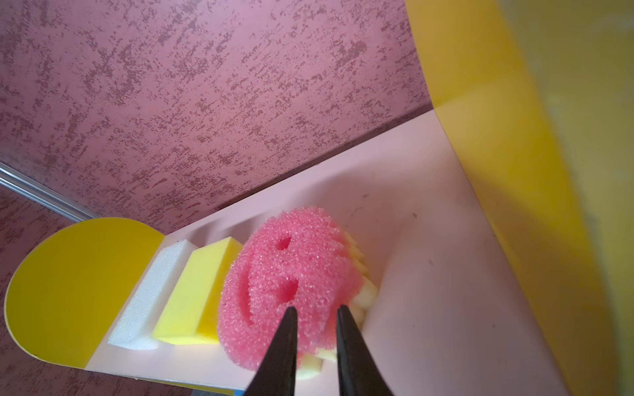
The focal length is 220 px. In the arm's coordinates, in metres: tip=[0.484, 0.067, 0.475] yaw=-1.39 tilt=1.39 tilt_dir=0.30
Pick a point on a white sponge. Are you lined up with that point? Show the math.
White sponge: at (130, 336)
Spot straight below the gripper: (364, 356)
Error right in the picture: about -0.240 m
Error up in the picture: about 0.051 m
Picture right, in the arm's axes = (cos(yaw), sin(yaw)) = (cos(-1.39), sin(-1.39)) = (0.180, -0.984)
Picture up, in the arm's axes = (-sin(yaw), cos(yaw)) = (0.984, 0.180)
Move = error right * picture right + error up * picture up = -0.240 * (0.180, -0.984) + 0.051 * (0.984, 0.180) = (0.007, 0.245) m
New position = tip + move = (0.484, 0.067) + (0.007, 0.245) = (0.491, 0.312) m
Length of the move = sqrt(0.007^2 + 0.245^2) = 0.245 m
Lined up (within 0.02 m)? 0.245 >= 0.02, so no
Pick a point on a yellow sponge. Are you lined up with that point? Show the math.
Yellow sponge: at (188, 320)
Spot straight below the gripper: (364, 356)
Error right in the picture: about -0.142 m
Error up in the picture: about 0.041 m
Picture right, in the arm's axes = (cos(yaw), sin(yaw)) = (cos(-1.39), sin(-1.39)) = (0.180, -0.984)
Picture up, in the arm's axes = (-sin(yaw), cos(yaw)) = (0.984, 0.180)
Move = error right * picture right + error up * picture up = -0.142 * (0.180, -0.984) + 0.041 * (0.984, 0.180) = (0.015, 0.147) m
New position = tip + move = (0.484, 0.067) + (0.015, 0.147) = (0.499, 0.214) m
Length of the move = sqrt(0.015^2 + 0.147^2) = 0.148 m
Lined up (within 0.02 m)? 0.148 >= 0.02, so no
